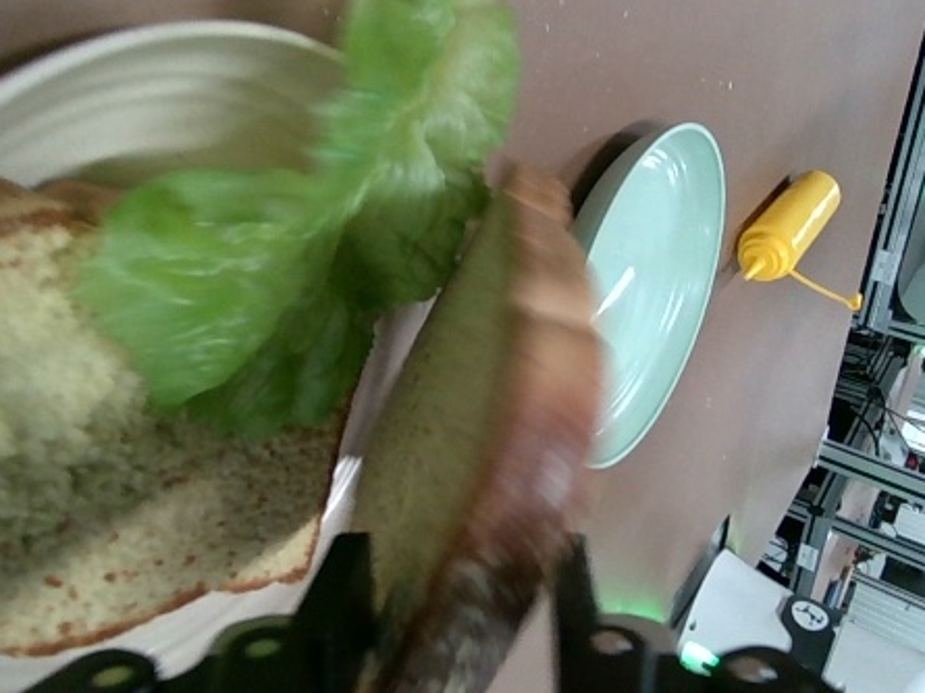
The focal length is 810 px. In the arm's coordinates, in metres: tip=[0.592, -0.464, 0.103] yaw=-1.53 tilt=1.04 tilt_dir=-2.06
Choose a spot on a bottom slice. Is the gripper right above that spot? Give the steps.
Bottom slice: at (28, 454)
Going straight down, the gripper lands at: (189, 423)
Offset right in the image ~ -0.035 m
Offset up in the image ~ 0.015 m, after correcting for the viewing angle (in raw pixels, the point is below the landing spot)
Image right, in the arm's axes = (cos(yaw), sin(yaw)) = (cos(-1.53), sin(-1.53)) = (0.041, -0.999)
Image up, in the arm's axes = (-sin(yaw), cos(yaw)) = (0.999, 0.041)
Move = offset right * image right + offset up * image up = -0.035 * (0.041, -0.999) + 0.015 * (0.999, 0.041) = (0.014, 0.036) m
New position = tip + move = (0.592, -0.464) + (0.014, 0.036) = (0.606, -0.428) m
Length of the move = sqrt(0.014**2 + 0.036**2) = 0.039 m
Lined up (within 0.02 m)? 0.039 >= 0.02, so no
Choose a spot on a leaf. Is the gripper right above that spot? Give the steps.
Leaf: at (298, 244)
Going straight down, the gripper lands at: (189, 423)
Offset right in the image ~ 0.034 m
Offset up in the image ~ 0.041 m
Image right, in the arm's axes = (cos(yaw), sin(yaw)) = (cos(-1.53), sin(-1.53)) = (0.041, -0.999)
Image up, in the arm's axes = (-sin(yaw), cos(yaw)) = (0.999, 0.041)
Move = offset right * image right + offset up * image up = 0.034 * (0.041, -0.999) + 0.041 * (0.999, 0.041) = (0.042, -0.032) m
New position = tip + move = (0.592, -0.464) + (0.042, -0.032) = (0.634, -0.496) m
Length of the move = sqrt(0.042**2 + (-0.032)**2) = 0.053 m
Lined up (within 0.02 m)? 0.053 >= 0.02, so no
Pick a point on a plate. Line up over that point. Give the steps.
Plate: at (90, 86)
Going straight down, the gripper lands at: (189, 423)
Offset right in the image ~ 0.007 m, after correcting for the viewing angle (in raw pixels, the point is left of the landing spot)
Offset up in the image ~ 0.085 m
Image right, in the arm's axes = (cos(yaw), sin(yaw)) = (cos(-1.53), sin(-1.53)) = (0.041, -0.999)
Image up, in the arm's axes = (-sin(yaw), cos(yaw)) = (0.999, 0.041)
Move = offset right * image right + offset up * image up = 0.007 * (0.041, -0.999) + 0.085 * (0.999, 0.041) = (0.085, -0.004) m
New position = tip + move = (0.592, -0.464) + (0.085, -0.004) = (0.677, -0.468) m
Length of the move = sqrt(0.085**2 + (-0.004)**2) = 0.085 m
Lined up before moving (within 0.02 m)? 0.085 >= 0.02, so no
